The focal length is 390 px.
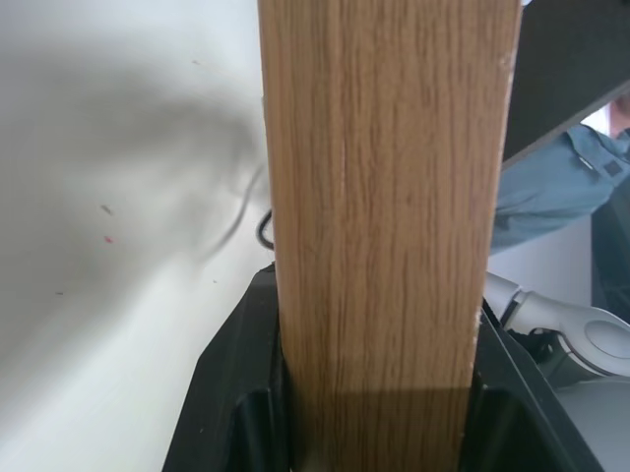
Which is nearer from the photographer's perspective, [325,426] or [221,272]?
[325,426]

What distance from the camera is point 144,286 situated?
0.204 metres

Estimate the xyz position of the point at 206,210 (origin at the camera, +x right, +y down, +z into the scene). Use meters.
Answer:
(-0.078, -0.019, 0.277)

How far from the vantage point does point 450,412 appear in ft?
0.204

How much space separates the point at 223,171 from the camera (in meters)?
0.314

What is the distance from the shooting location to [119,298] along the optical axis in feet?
0.610

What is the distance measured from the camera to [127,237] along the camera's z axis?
199 mm

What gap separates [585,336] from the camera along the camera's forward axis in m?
0.310

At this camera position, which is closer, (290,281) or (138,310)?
(290,281)

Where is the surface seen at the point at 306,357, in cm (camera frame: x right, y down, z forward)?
(-0.1, 1.9, 6.2)

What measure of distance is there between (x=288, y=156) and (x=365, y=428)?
1.79 inches

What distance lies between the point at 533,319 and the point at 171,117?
32.6 cm

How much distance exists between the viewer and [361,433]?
0.063 metres

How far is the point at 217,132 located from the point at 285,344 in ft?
0.914

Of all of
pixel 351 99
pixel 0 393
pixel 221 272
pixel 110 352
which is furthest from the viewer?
pixel 221 272

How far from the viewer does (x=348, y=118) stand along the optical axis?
0.183 feet

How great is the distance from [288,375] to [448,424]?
27 mm

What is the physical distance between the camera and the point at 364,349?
0.198 feet

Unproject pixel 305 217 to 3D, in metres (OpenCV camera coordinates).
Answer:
(-0.001, -0.003, 0.059)

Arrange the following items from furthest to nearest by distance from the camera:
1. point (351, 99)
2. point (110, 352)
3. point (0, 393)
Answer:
1. point (110, 352)
2. point (0, 393)
3. point (351, 99)

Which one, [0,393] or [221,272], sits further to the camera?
[221,272]

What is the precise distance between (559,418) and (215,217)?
25.9 cm

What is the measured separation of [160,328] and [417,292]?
0.185 metres
